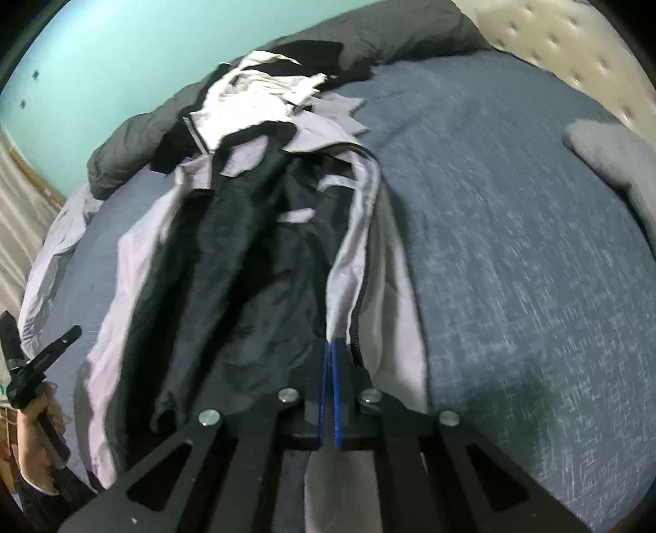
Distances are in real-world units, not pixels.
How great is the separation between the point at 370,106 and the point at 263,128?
22.6 cm

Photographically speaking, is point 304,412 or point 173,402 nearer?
point 304,412

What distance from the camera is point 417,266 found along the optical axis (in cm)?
22.3

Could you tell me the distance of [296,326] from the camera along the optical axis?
21.0 centimetres

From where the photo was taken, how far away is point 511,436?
0.11 meters

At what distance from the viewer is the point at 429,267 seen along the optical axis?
0.22m

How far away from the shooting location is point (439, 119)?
338 mm

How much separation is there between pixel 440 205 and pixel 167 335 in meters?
0.34

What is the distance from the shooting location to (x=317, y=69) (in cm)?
61.2

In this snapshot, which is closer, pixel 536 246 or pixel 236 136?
pixel 536 246

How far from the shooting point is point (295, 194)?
293 mm

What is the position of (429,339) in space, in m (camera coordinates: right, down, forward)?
(0.081, 0.047, 0.183)

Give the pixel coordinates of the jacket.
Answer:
[357,254]

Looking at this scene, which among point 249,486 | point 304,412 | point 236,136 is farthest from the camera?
point 236,136

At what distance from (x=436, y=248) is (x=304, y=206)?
0.502 feet

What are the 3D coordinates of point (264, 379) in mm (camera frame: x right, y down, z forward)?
(-50, 81, 190)

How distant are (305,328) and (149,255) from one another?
0.823 ft

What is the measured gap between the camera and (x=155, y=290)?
0.824 feet
